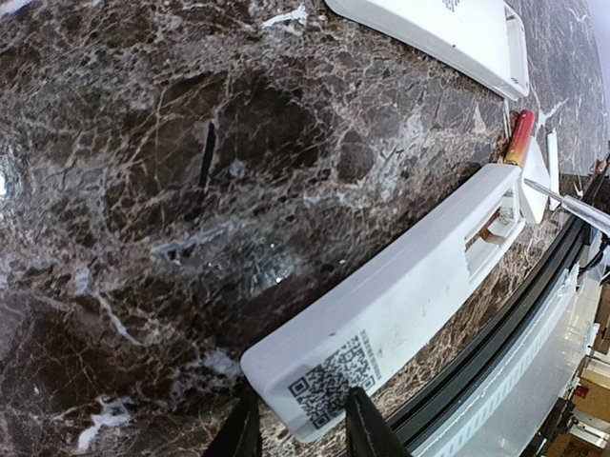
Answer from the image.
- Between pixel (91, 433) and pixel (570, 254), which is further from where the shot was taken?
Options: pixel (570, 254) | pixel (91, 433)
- pixel (570, 254)
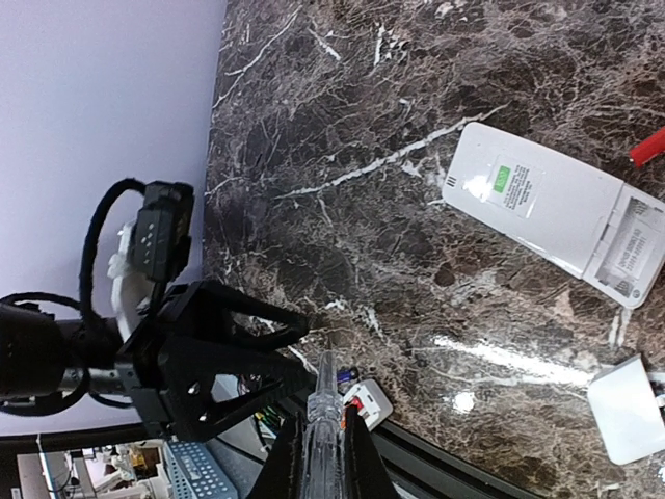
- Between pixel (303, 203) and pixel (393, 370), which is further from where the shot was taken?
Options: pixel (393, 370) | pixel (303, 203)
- pixel (303, 203)
